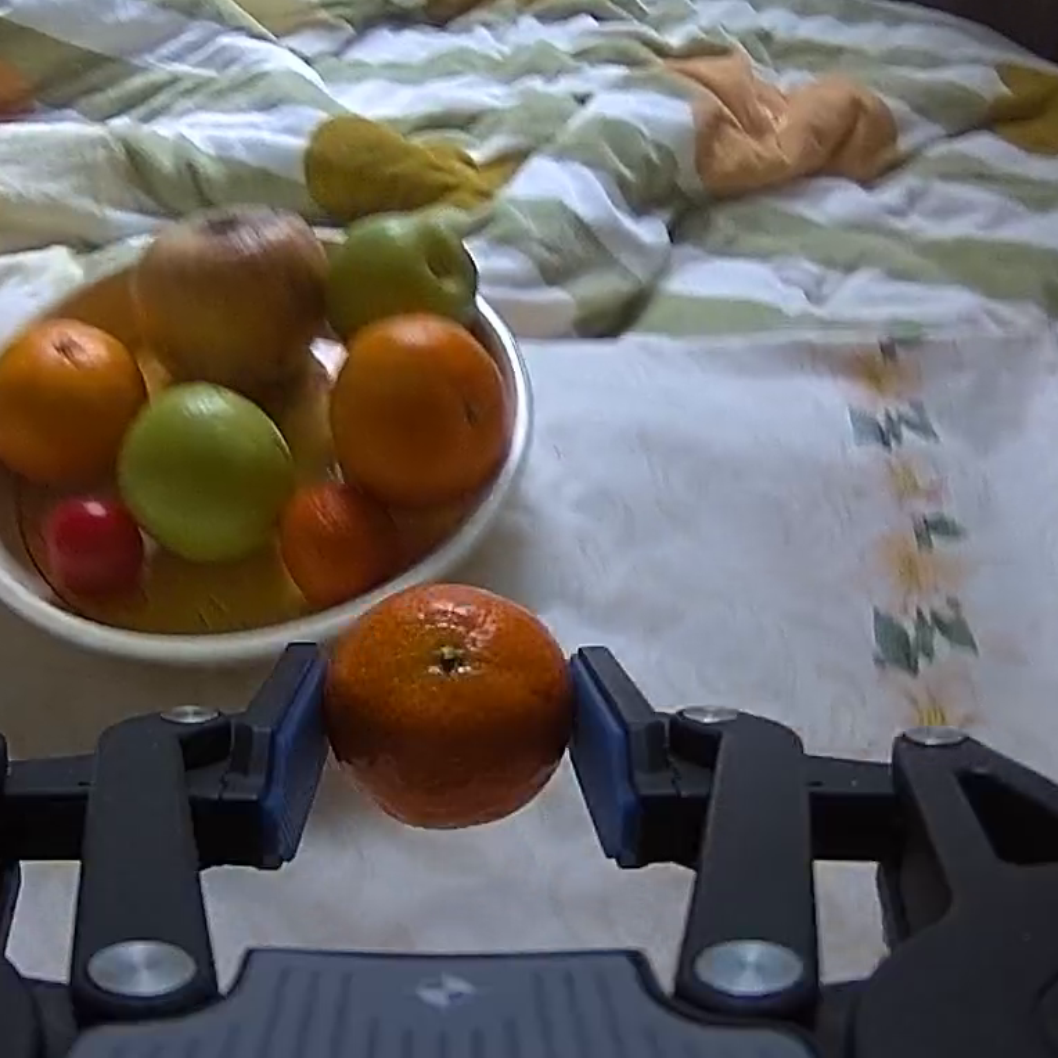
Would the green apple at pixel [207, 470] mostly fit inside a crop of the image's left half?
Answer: yes
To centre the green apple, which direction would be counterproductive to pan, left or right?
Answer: right
